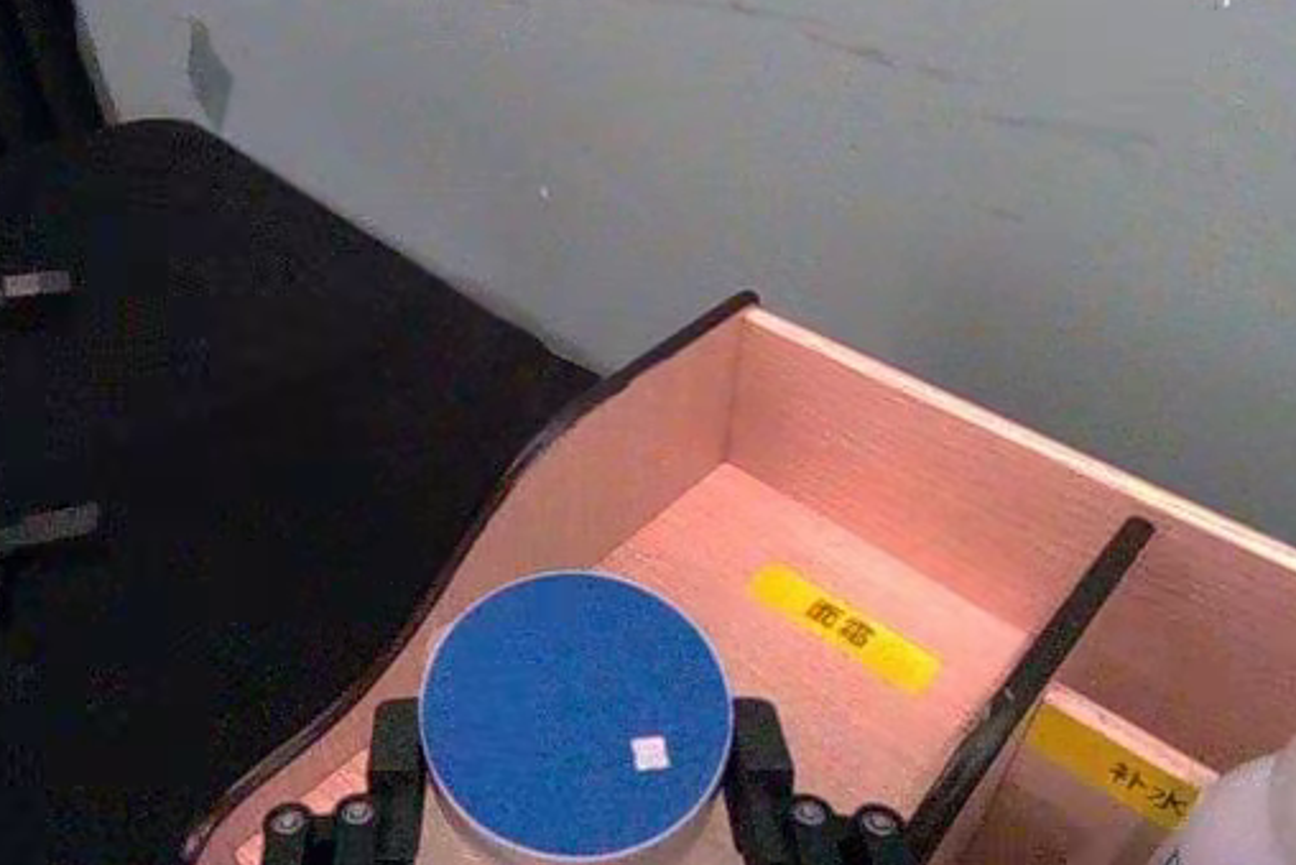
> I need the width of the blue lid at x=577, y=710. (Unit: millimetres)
Roughly 44 millimetres.
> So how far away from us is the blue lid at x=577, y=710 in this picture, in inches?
Looks like 5.6 inches.
